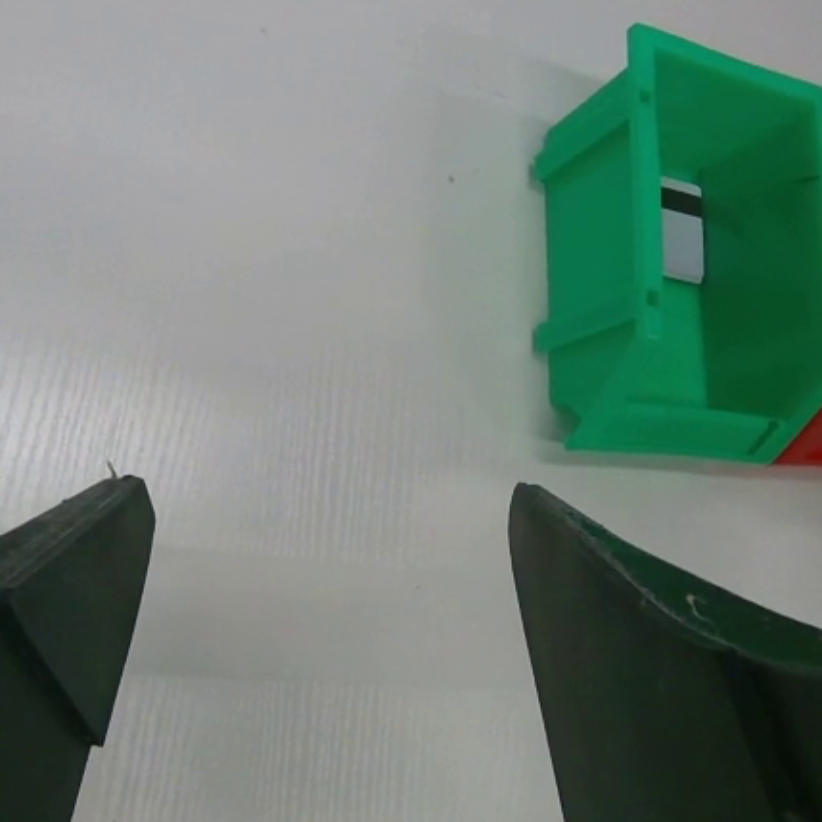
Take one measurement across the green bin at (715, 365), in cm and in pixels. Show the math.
True span ≈ 18.5 cm
Opposite edges: (694, 45), (694, 455)
Span in the image = 455 − 45 = 410 px
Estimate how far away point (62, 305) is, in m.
0.29
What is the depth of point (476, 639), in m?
0.33
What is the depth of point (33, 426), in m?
0.28
